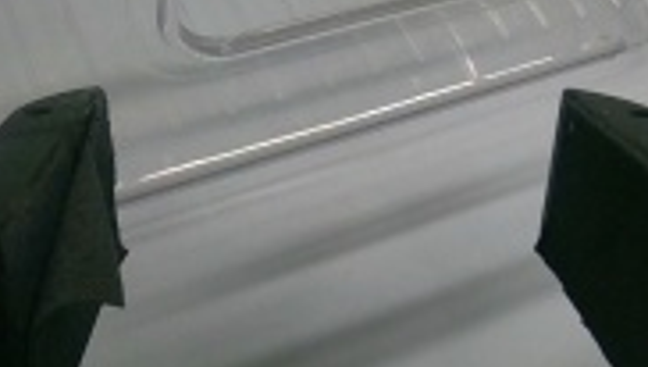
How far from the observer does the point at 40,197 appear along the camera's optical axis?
81 mm

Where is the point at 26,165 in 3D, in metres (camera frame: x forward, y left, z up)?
(0.083, 0.032, 0.002)

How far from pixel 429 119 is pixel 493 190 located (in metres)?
0.019

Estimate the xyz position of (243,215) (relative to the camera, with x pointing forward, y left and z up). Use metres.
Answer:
(0.139, 0.014, -0.006)

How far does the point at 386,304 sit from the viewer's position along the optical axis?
0.136 m

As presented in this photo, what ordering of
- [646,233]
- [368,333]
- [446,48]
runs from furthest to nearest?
[446,48]
[368,333]
[646,233]

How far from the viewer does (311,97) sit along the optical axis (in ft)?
0.499

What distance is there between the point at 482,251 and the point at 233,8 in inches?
2.75

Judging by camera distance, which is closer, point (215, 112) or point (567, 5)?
point (215, 112)

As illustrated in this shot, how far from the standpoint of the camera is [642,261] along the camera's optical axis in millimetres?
85

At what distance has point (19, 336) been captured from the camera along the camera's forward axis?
0.247ft

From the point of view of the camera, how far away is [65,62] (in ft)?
0.474

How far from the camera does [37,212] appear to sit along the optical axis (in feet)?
0.262

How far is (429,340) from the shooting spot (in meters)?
0.134

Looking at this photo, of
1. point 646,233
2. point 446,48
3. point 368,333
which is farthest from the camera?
point 446,48

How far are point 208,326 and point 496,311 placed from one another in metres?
0.051

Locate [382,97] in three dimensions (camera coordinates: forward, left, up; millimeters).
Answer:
(155, -12, 17)

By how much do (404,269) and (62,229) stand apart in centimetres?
6.9

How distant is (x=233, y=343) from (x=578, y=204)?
0.060m

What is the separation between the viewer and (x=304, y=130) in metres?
0.148

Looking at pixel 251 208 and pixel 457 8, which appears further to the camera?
pixel 457 8

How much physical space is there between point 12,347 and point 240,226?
0.215 feet

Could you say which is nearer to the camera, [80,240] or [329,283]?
[80,240]
